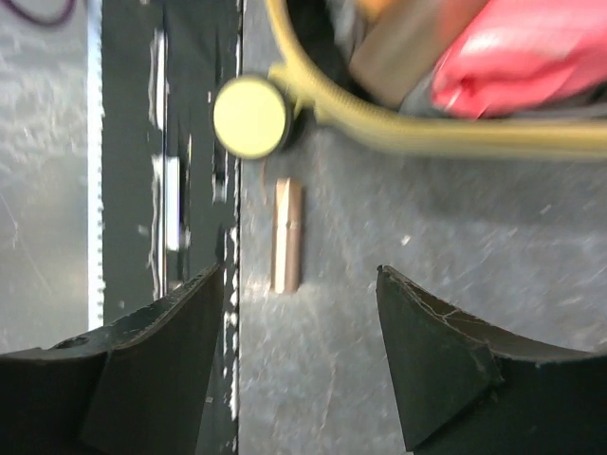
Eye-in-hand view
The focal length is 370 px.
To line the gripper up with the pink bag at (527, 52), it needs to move 9.8 centimeters right.
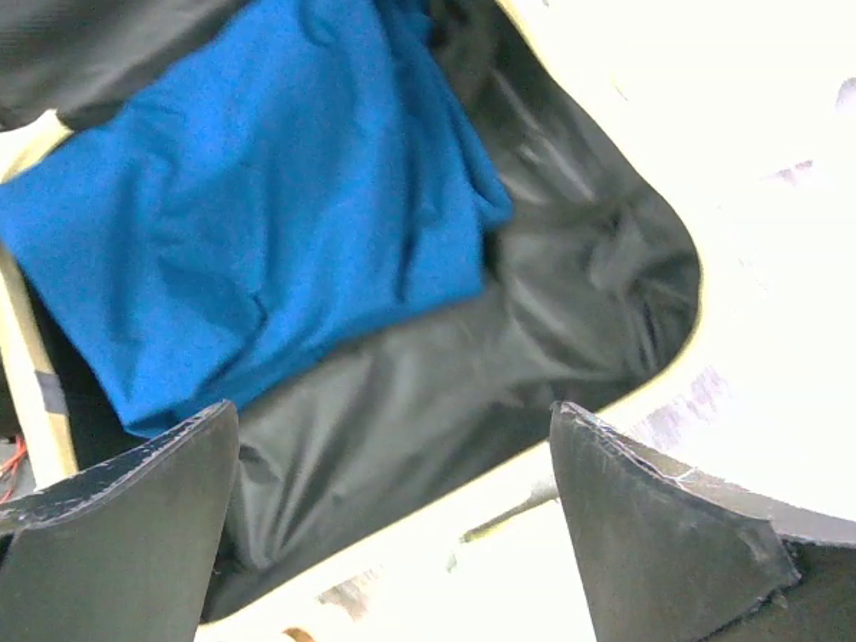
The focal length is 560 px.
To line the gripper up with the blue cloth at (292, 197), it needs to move 6.8 centimeters left.
